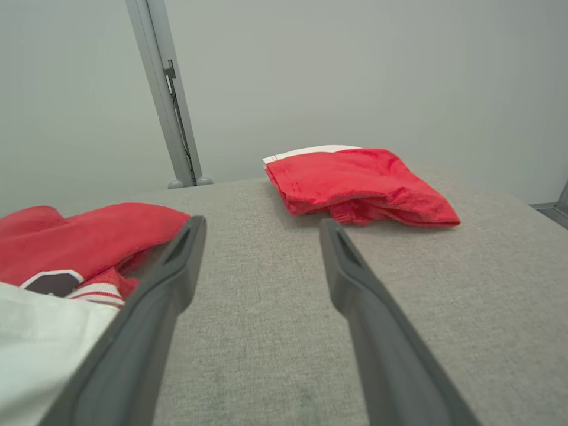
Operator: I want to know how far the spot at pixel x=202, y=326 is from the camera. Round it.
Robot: 0.19 m
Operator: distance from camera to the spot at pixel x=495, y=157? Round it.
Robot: 0.75 m
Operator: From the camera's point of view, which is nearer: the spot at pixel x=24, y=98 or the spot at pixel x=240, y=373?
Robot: the spot at pixel x=240, y=373
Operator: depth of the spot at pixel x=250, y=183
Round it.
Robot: 0.39 m
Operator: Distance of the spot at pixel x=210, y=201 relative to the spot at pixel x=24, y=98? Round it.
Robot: 0.52 m
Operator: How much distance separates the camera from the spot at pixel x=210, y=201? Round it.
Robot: 0.34 m
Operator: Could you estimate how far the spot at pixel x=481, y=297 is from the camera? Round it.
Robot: 0.21 m
